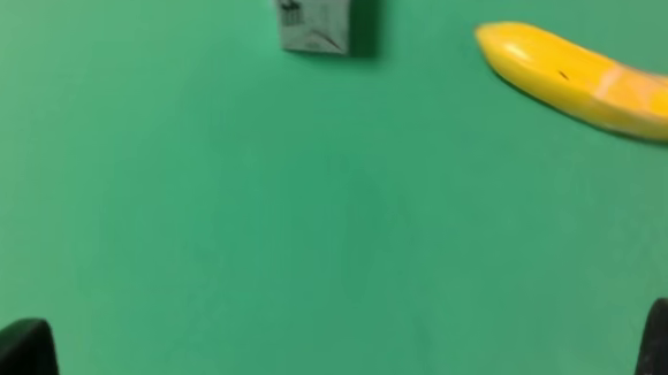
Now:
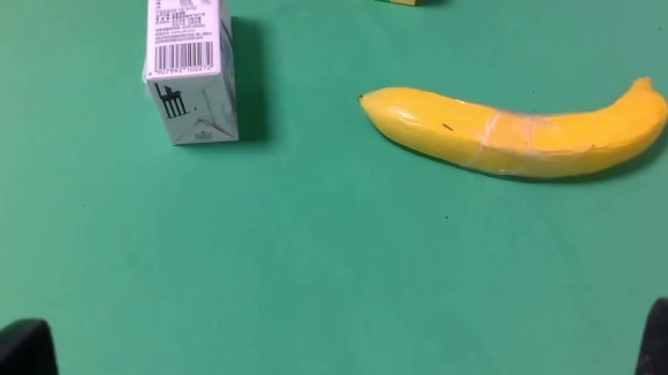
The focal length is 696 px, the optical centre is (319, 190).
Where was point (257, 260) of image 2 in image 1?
[352, 179]
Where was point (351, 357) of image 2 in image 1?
[428, 286]
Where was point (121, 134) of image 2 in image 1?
[235, 30]
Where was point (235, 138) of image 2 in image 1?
[344, 52]
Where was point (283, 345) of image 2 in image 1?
[367, 265]
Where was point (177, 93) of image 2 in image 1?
[298, 4]
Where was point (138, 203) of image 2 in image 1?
[246, 105]
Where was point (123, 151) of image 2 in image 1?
[236, 49]
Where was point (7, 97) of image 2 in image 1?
out of view
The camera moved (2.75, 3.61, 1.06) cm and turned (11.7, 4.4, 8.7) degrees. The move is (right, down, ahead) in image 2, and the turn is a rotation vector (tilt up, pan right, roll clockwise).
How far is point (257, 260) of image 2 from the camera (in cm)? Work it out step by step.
Same point in image 1: (352, 179)
Lens distortion: small
Corrected for the turn = (352, 179) rotated by (-11.7, -4.4, -8.7) degrees = (308, 321)
Parallax in y = 321 - 260 = 61 px
Pixels from centre = 321 - 190 = 131 px
Depth = (focal length * move down - pixels from centre * move ahead) / parallax = (696 * 3.61 - 131 * 1.06) / 61 = (2512.56 - 138.86) / 61 = 2373.7 / 61 = 38.9 cm
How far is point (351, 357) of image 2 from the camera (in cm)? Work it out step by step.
Same point in image 1: (428, 286)
Lens distortion: small
Corrected for the turn = (428, 286) rotated by (-11.7, -4.4, -8.7) degrees = (403, 420)
Parallax in y = 420 - 357 = 63 px
Pixels from centre = 420 - 190 = 230 px
Depth = (focal length * move down - pixels from centre * move ahead) / parallax = (696 * 3.61 - 230 * 1.06) / 63 = (2512.56 - 243.8) / 63 = 2268.76 / 63 = 36.0 cm
